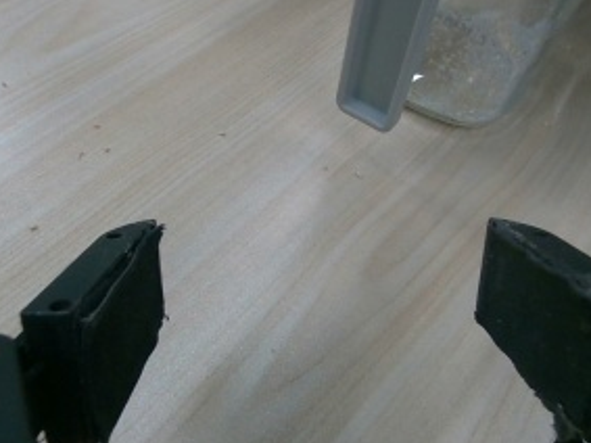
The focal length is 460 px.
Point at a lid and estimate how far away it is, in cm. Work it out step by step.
Pixel: (387, 47)
Edge pixels: (350, 28), (422, 49)
Apparent size = √((422 − 350)² + (49 − 28)²) = 75 px
True size ≈ 2.2 cm
Depth = focal length × true size ÷ apparent size = 460 × 2.2 ÷ 75 = 13.5 cm
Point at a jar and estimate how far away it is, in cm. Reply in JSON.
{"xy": [489, 57], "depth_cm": 17.8}
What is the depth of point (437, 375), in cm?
13.1
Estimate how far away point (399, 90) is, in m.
0.14
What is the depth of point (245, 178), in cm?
16.9
